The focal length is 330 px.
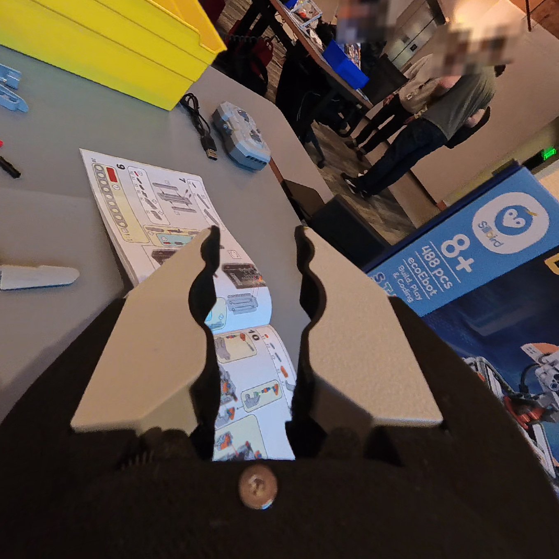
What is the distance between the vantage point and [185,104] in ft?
1.373

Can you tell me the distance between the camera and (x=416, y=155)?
3.083 meters

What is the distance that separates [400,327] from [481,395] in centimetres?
2.2

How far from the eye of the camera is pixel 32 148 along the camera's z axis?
0.756 feet

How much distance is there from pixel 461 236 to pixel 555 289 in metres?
0.069

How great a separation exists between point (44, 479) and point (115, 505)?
0.052 feet

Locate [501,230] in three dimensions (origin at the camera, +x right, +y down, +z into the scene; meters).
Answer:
(0.165, -0.039, 0.255)

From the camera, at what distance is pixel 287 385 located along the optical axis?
27.5 cm

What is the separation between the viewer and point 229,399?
0.748ft

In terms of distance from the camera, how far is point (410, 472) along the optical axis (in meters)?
0.059

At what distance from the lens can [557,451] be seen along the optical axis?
23.9 centimetres

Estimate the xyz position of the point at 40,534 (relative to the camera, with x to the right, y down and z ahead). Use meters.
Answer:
(-0.033, 0.035, 0.046)

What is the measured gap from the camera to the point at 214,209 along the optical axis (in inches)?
13.58

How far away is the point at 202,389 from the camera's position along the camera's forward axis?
0.238ft

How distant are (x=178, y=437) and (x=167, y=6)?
521 millimetres

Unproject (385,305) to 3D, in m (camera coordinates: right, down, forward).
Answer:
(0.029, 0.006, 0.093)
